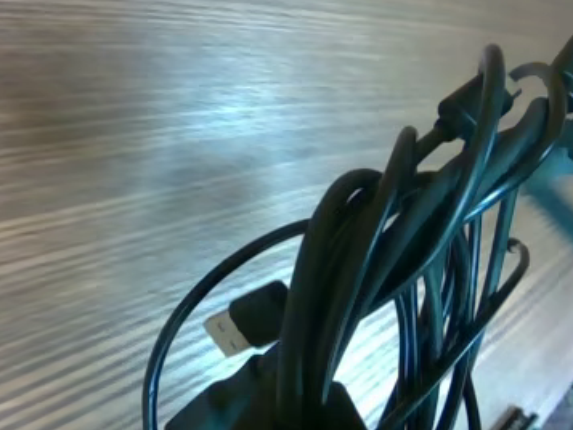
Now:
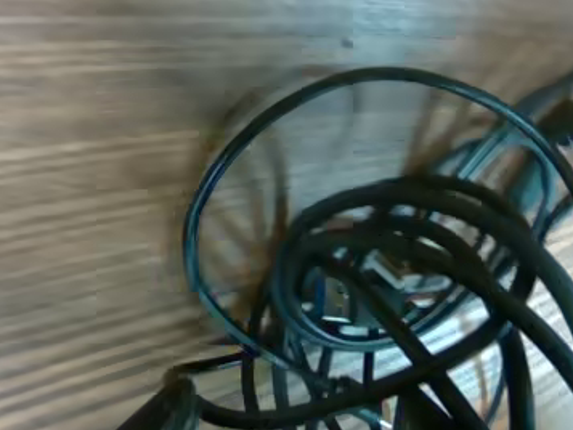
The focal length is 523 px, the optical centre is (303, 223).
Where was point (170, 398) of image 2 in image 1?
on the gripper
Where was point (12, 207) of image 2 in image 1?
out of view
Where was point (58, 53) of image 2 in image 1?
out of view
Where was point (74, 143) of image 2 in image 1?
out of view
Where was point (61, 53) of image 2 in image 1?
out of view
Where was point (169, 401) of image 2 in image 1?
on the gripper
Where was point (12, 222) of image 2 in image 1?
out of view
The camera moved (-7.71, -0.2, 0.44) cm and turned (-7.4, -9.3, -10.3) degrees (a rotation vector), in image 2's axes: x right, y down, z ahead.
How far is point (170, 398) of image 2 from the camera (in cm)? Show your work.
Same point in image 1: it moves with the camera, so can't triangulate
Estimated depth ≈ 8.3 cm
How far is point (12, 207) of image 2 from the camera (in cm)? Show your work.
Same point in image 1: out of view, so can't triangulate
Estimated depth ≈ 10.6 cm
